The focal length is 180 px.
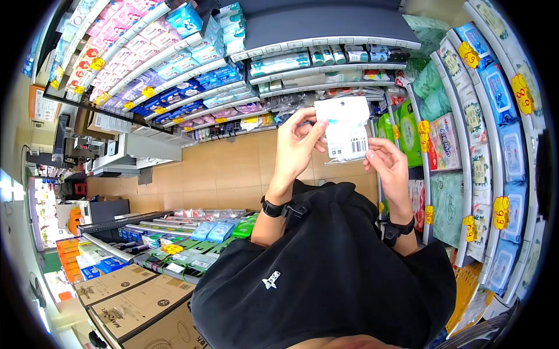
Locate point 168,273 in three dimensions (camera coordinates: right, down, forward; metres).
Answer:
(-0.326, 0.303, 0.414)

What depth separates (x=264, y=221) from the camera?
39.5 cm

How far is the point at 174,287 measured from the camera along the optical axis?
1.178 feet

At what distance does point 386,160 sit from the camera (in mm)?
313

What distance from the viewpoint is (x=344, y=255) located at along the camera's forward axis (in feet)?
0.97

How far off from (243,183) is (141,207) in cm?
174.2

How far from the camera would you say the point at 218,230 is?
0.78 m

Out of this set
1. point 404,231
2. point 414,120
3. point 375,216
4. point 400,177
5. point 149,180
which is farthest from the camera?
point 149,180

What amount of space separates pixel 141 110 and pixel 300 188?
3.923ft

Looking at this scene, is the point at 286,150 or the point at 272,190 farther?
the point at 272,190

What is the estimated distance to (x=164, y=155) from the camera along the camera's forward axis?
5.638ft

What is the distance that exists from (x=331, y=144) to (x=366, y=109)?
9.3 centimetres

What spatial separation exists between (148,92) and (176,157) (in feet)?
4.03

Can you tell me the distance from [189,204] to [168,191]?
16.03 inches

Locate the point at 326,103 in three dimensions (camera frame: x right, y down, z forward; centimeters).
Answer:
(8.9, -12.3, 29.0)

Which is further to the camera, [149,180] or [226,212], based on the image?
[149,180]

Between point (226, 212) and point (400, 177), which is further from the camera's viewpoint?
point (226, 212)

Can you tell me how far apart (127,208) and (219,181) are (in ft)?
5.75

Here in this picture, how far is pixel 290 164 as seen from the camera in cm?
31.2

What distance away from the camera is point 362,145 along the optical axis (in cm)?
29.9

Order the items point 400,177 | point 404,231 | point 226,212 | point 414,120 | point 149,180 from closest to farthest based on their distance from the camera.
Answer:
1. point 400,177
2. point 404,231
3. point 414,120
4. point 226,212
5. point 149,180

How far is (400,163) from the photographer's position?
0.887 ft

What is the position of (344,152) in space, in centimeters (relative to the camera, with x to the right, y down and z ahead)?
(12.5, -3.9, 31.4)
